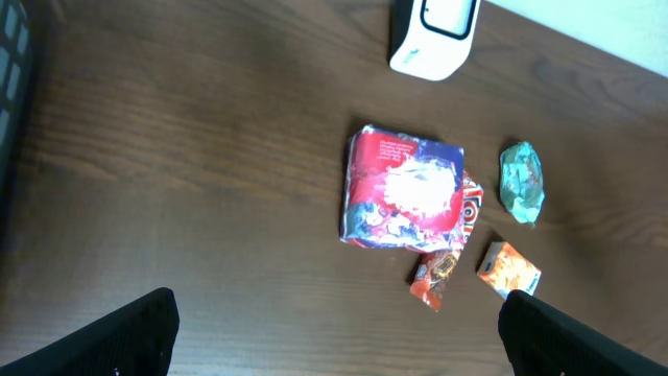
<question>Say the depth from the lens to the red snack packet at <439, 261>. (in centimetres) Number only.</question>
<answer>38.9</answer>
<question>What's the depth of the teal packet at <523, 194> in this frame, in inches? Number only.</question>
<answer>17.3</answer>
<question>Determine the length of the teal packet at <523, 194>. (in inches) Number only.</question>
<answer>4.3</answer>
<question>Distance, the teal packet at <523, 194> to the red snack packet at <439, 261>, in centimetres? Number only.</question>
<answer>15.5</answer>
